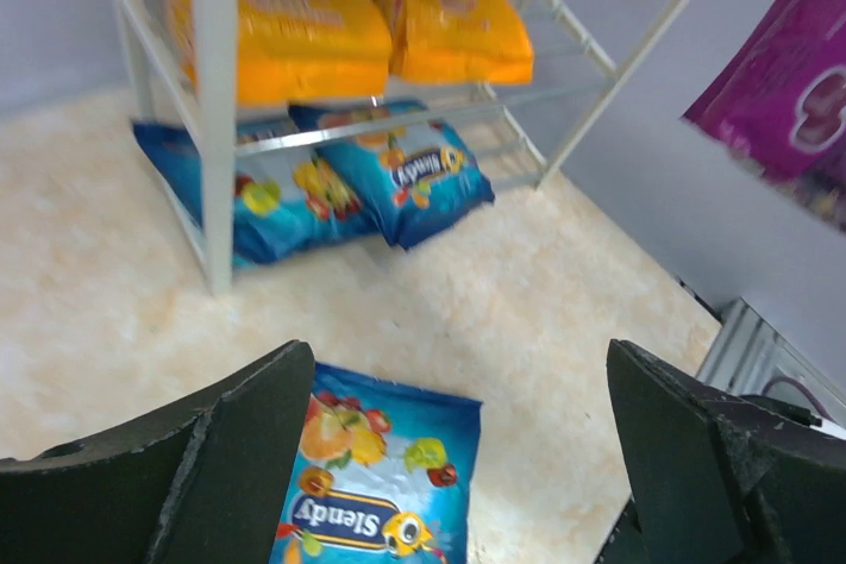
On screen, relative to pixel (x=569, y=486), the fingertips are higher.
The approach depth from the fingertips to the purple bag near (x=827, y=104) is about 15.4 cm.
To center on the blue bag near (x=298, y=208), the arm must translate left.
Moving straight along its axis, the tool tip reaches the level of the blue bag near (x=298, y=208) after 28.5 cm.
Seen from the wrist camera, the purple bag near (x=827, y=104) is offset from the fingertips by 18.5 cm to the right.
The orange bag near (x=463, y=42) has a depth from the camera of 42.4 cm.
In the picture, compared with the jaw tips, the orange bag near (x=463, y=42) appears higher.
